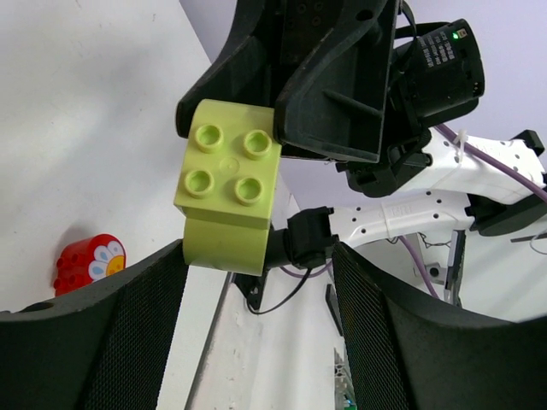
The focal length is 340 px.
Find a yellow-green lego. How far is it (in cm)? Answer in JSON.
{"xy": [232, 157], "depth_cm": 11.3}
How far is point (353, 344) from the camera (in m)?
0.109
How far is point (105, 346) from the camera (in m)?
0.077
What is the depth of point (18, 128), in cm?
26.1
